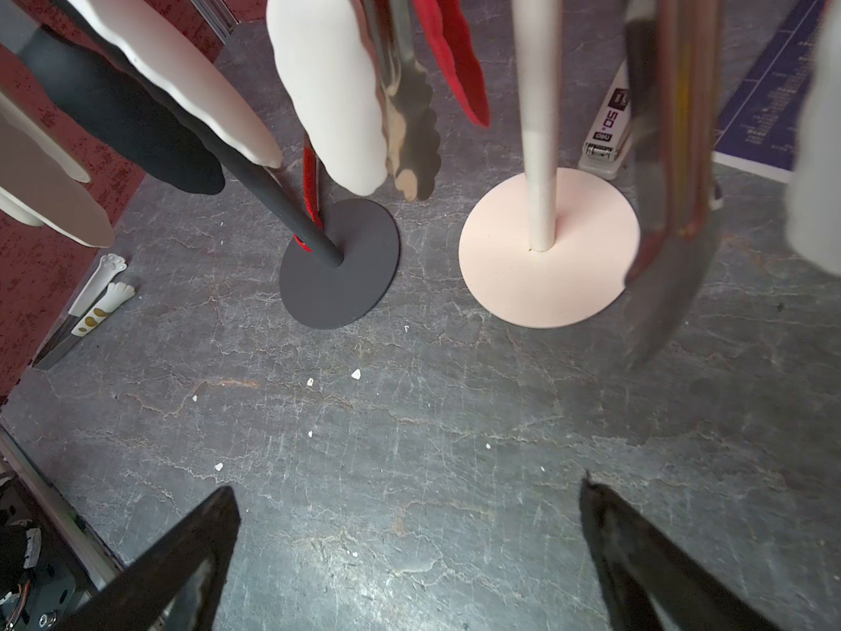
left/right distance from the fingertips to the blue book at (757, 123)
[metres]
My estimate is 0.260 metres to the right.
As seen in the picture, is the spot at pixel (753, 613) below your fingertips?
Yes.
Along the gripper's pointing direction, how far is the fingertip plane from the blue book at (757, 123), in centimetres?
It's 23.3 centimetres.
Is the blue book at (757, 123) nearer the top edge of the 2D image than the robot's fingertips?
Yes.
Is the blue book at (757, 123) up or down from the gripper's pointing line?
The gripper should go up.
